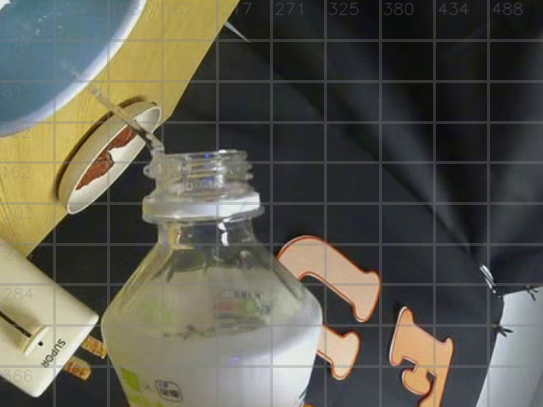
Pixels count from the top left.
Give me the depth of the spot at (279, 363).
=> 8.5 cm
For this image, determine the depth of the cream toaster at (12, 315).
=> 30.6 cm
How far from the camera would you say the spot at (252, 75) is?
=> 99.1 cm
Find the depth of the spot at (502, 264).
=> 132.6 cm
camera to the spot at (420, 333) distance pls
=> 98.4 cm
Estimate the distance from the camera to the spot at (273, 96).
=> 100.3 cm
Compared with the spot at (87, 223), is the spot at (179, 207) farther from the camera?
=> no
